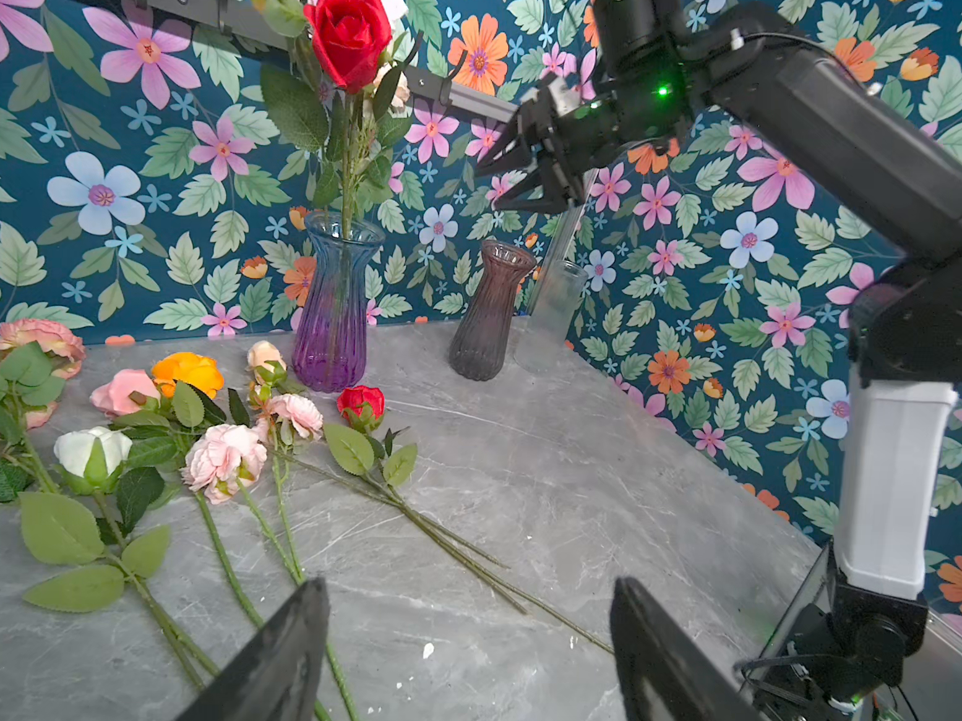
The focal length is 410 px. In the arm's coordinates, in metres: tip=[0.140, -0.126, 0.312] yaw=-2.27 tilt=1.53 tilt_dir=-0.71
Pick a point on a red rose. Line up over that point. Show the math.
Red rose: pixel (351, 25)
Going straight down, the gripper lands: below the picture
Error right in the picture ≈ -0.121 m
Error up in the picture ≈ 0.322 m
Picture right, in the arm's axes = (cos(yaw), sin(yaw)) = (cos(-2.27), sin(-2.27)) = (-0.644, -0.765)
Picture up, in the arm's axes = (-sin(yaw), cos(yaw)) = (0.765, -0.644)
Move = error right × picture right + error up × picture up = -0.121 × (-0.644, -0.765) + 0.322 × (0.765, -0.644) = (0.324, -0.115) m
Target = tip + move = (0.140, -0.126) + (0.324, -0.115) = (0.464, -0.241) m
Length of the move = √(0.324² + (-0.115)²) = 0.344 m
Lined up before the move (within 0.02 m)? 0.344 ≥ 0.02, so no
